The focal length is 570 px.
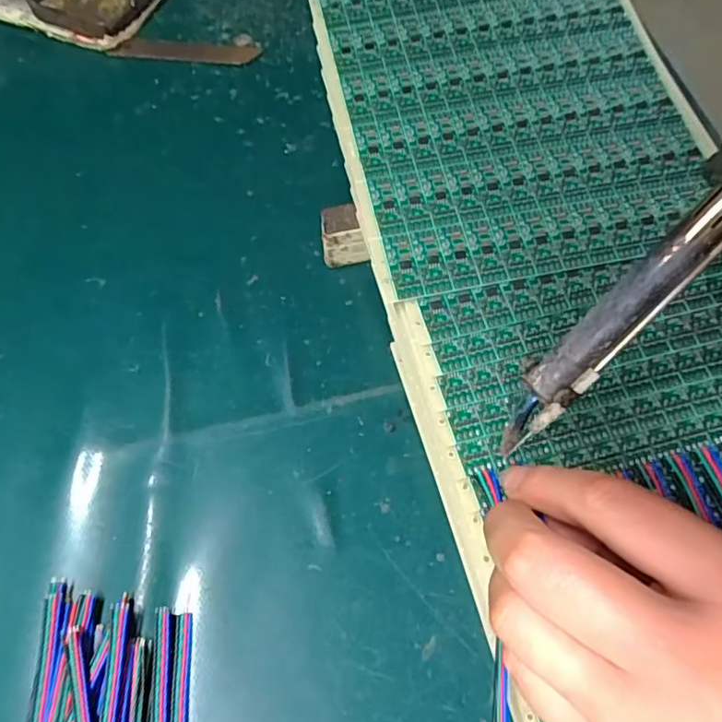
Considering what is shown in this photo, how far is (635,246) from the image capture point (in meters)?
0.25

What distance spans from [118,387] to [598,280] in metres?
0.22

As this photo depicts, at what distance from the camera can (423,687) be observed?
213 mm

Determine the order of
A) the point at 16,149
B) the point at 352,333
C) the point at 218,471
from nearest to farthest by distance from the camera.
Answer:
the point at 218,471 < the point at 352,333 < the point at 16,149

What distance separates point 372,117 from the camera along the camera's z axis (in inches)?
11.01

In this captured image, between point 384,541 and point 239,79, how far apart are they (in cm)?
30.3

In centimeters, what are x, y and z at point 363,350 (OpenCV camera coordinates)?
(0.1, -0.4, 28.0)

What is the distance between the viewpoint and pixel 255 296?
0.30 m

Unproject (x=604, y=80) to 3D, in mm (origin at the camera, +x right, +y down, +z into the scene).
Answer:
(120, -138, 290)

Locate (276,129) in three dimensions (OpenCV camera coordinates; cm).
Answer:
(-5.2, -14.1, 35.3)

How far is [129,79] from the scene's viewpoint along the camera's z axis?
372mm

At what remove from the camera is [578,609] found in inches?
5.59

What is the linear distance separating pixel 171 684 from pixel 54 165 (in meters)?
0.29

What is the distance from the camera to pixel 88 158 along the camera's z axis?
13.30 inches

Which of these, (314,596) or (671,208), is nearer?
(314,596)

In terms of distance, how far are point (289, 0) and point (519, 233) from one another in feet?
0.93

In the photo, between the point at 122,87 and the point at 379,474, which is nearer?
the point at 379,474

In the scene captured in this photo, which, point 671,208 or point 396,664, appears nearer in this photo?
point 396,664

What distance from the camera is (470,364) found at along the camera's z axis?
0.23m

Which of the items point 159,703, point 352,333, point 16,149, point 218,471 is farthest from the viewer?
point 16,149

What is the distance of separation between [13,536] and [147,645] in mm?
79

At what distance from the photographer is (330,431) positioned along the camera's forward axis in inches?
10.30

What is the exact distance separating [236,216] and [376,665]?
0.780ft
